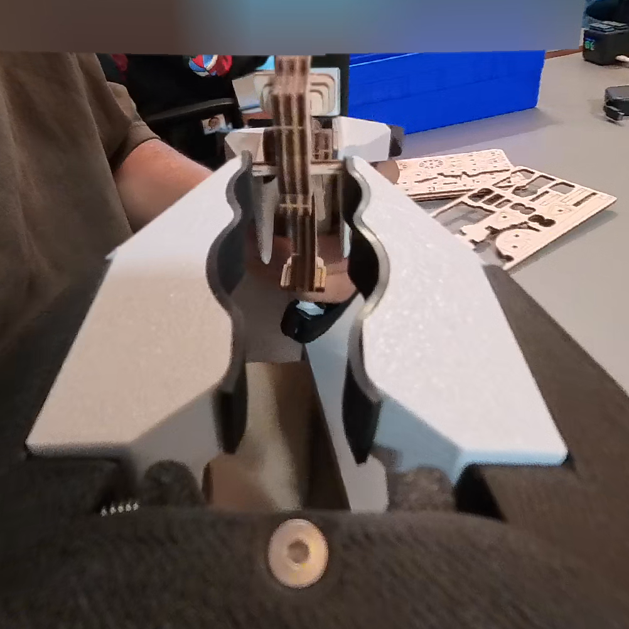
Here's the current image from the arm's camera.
what depth is the surface at 314,81 at
In m, please. Tell me briefly.
Somewhere near 0.136 metres.
Is the surface at 208,553 farther from the camera than the surface at 319,444, or is it the other way around? Answer in a sentence.
The surface at 319,444 sits farther back.
closer to camera: the surface at 552,415 or the surface at 250,385? Answer in a sentence.
The surface at 552,415 is closer.
Looking at this photo, what's the depth of the surface at 356,71 (m)? Tell me briefly.
Approximately 0.549 metres.
